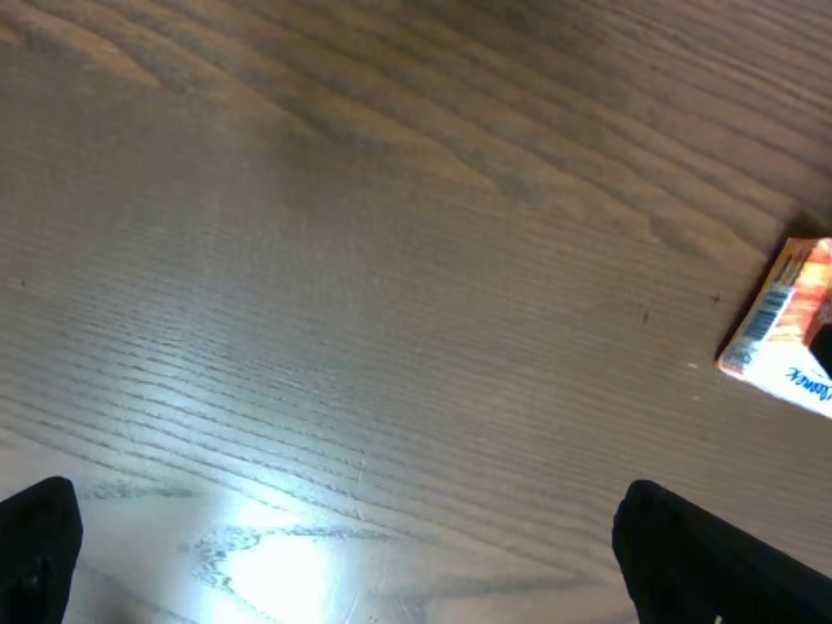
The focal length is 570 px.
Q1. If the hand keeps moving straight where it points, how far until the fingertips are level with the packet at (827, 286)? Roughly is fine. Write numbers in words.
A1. Seventeen centimetres

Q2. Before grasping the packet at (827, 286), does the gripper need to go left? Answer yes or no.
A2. No

